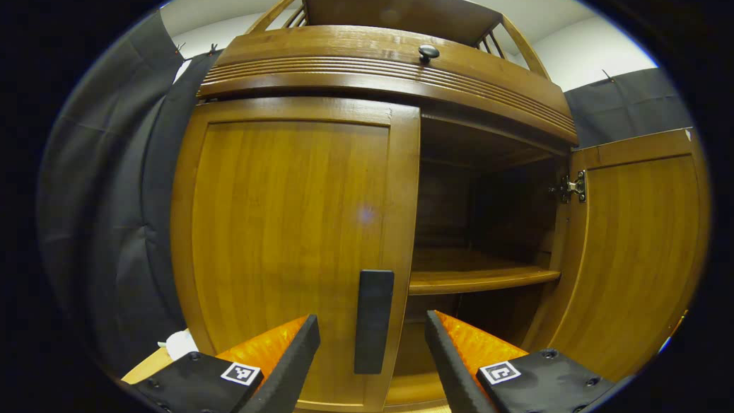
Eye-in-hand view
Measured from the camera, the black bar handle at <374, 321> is 18.9 cm away.
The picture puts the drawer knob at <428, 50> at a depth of 19.3 cm.
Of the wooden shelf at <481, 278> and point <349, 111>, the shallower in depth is point <349, 111>.
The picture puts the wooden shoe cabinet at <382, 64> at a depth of 20.0 cm.
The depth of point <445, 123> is 23.5 cm.
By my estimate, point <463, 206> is 54.9 cm from the camera.
